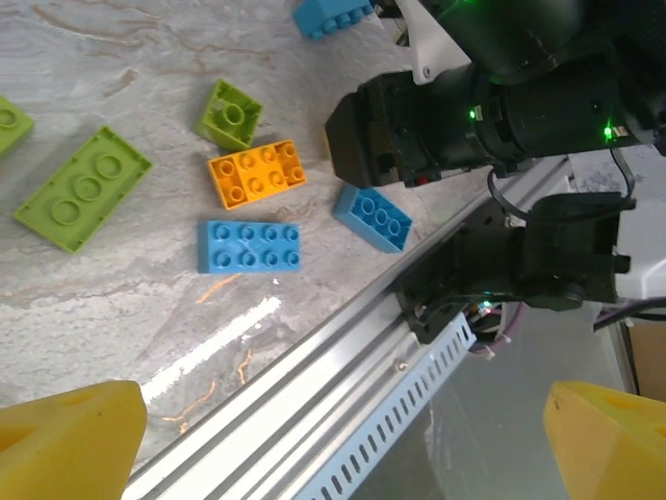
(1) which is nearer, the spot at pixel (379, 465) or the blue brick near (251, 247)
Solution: the blue brick near (251, 247)
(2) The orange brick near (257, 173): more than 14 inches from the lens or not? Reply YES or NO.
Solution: NO
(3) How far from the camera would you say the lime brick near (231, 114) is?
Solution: approx. 10.0 inches
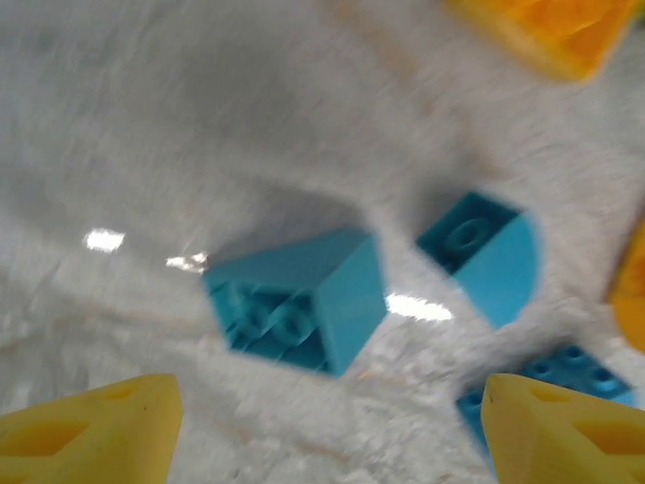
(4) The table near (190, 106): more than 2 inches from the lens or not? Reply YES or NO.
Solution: YES
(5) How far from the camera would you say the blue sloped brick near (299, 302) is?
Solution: approx. 5.0 inches
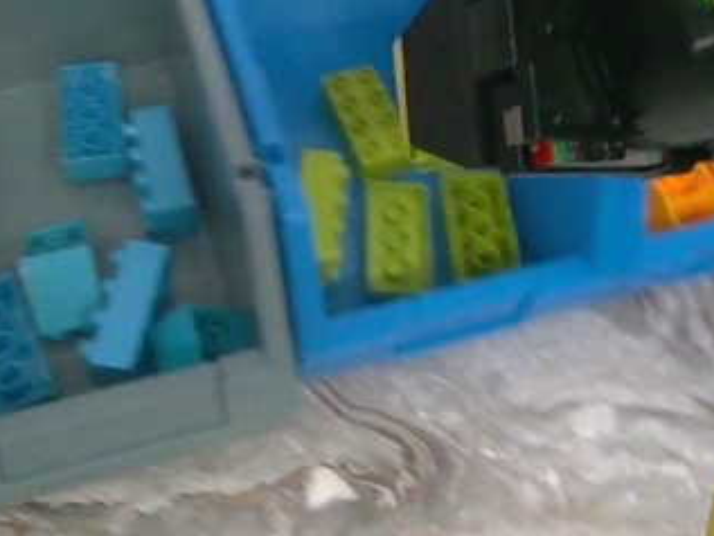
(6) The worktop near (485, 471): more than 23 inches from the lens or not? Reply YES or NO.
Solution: NO
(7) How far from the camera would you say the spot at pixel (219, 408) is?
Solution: approx. 14.3 inches
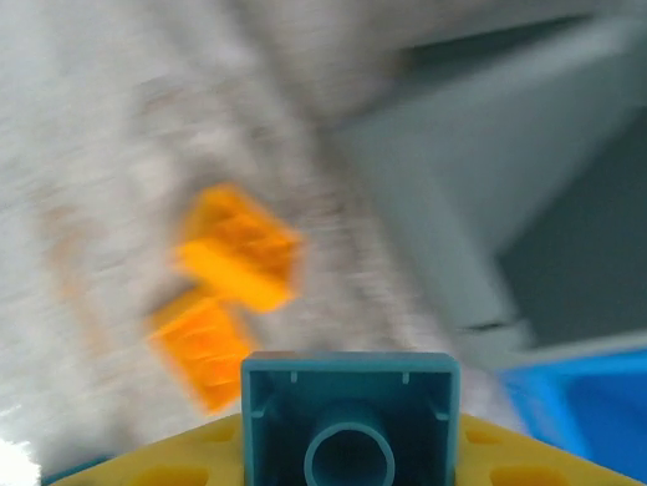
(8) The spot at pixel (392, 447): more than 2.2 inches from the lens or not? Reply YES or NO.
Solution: YES
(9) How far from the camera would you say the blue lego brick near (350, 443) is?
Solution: approx. 3.0 inches
